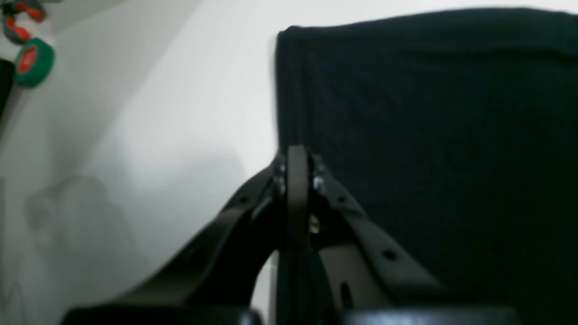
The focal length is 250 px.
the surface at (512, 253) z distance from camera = 14 centimeters
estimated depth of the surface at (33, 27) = 32 centimeters
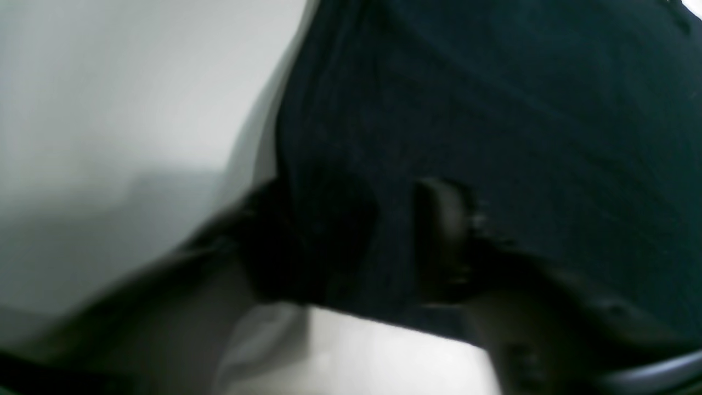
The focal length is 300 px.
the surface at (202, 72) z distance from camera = 12 centimeters
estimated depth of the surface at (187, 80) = 12 centimeters
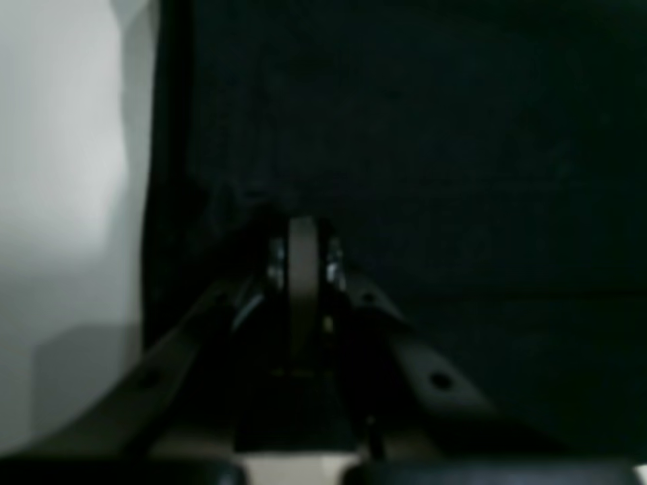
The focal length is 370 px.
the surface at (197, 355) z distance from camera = 7 centimeters
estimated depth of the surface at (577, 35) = 14 centimeters
